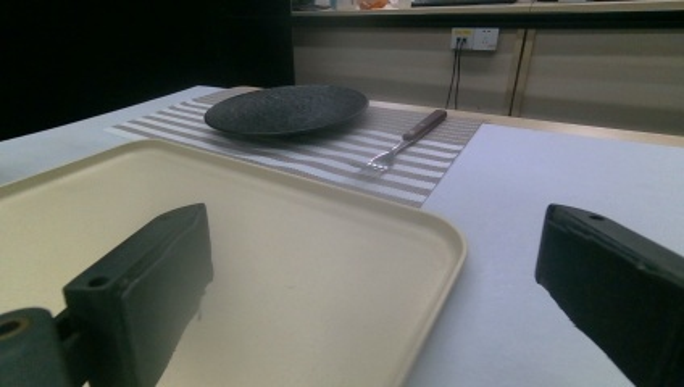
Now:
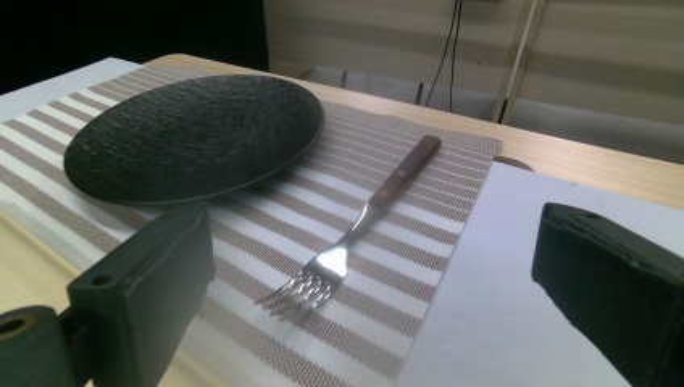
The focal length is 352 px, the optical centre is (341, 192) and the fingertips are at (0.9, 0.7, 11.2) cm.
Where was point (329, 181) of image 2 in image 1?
[375, 132]
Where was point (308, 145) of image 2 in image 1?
[359, 112]
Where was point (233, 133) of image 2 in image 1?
[308, 108]
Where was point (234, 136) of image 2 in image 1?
[309, 109]
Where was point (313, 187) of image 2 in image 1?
[365, 135]
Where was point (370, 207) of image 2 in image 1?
[403, 140]
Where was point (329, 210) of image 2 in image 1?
[378, 144]
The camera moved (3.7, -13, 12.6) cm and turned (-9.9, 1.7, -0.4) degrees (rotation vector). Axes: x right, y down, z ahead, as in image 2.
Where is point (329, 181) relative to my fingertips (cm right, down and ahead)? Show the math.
Same point in image 1: (375, 132)
Lens distortion: small
With the camera's turn undone = (375, 132) rotated by (9.9, -1.7, 0.4) degrees = (366, 67)
Parallax in y = 67 - 181 = -114 px
Pixels from centre = 67 - 192 = -125 px
Depth = (focal length * move down - pixels from centre * move ahead) / parallax = (352 * (-13) - (-125) * 12.6) / (-114) = (-4576 - (-1575)) / (-114) = -3001 / (-114) = 26.3 cm
Right of the camera = (x - centre x) * depth / focal length = (329 - 341) * 26.3 / 352 = -0.9 cm
Down from the camera = (y - centre y) * depth / focal length = (181 - 192) * 26.3 / 352 = -0.8 cm
Offset = (right, down, depth) - fingertips = (-0.9, -0.8, 26.3) - (0.9, 0.7, 11.2) = (-1.8, -1.5, 15.1) cm
Between the fingers? no
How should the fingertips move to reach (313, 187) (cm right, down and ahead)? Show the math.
Same point in image 1: (365, 135)
Lens distortion: small
With the camera's turn undone = (365, 135) rotated by (9.9, -1.7, 0.4) degrees = (356, 70)
Parallax in y = 70 - 187 = -117 px
Pixels from centre = 70 - 192 = -122 px
Depth = (focal length * move down - pixels from centre * move ahead) / parallax = (352 * (-13) - (-122) * 12.6) / (-117) = (-4576 - (-1537.2)) / (-117) = -3038.8 / (-117) = 26.0 cm
Right of the camera = (x - centre x) * depth / focal length = (313 - 341) * 26.0 / 352 = -2.1 cm
Down from the camera = (y - centre y) * depth / focal length = (187 - 192) * 26.0 / 352 = -0.4 cm
Offset = (right, down, depth) - fingertips = (-2.1, -0.4, 26.0) - (0.9, 0.7, 11.2) = (-3.0, -1.1, 14.8) cm
Between the fingers? no
